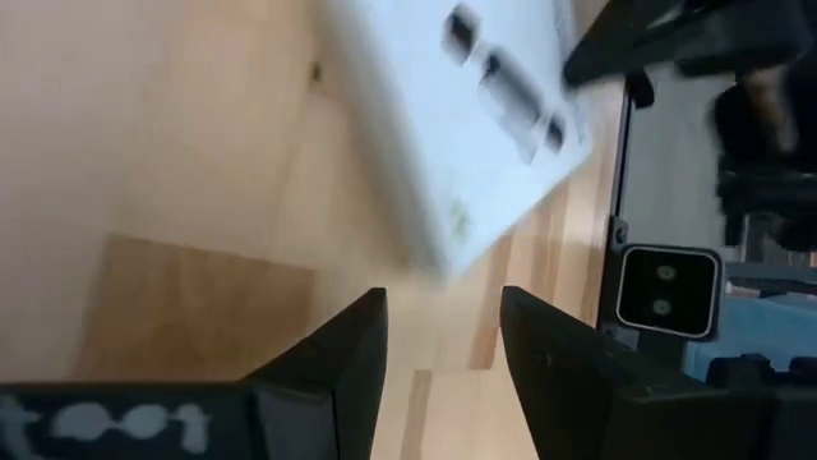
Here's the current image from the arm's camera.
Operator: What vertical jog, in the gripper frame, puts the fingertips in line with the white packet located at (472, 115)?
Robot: 4.5 cm up
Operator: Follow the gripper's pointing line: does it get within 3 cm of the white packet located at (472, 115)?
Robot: No
